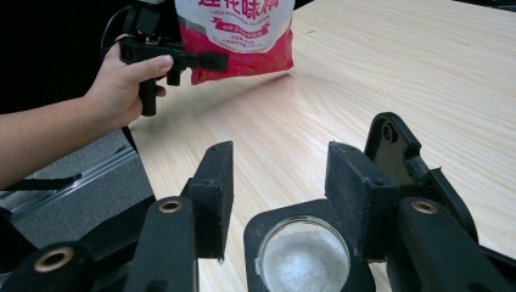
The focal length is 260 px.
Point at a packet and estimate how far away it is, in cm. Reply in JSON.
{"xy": [239, 28], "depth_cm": 32.7}
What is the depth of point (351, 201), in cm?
8.3
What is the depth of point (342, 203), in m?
0.090
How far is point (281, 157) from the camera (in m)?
0.325
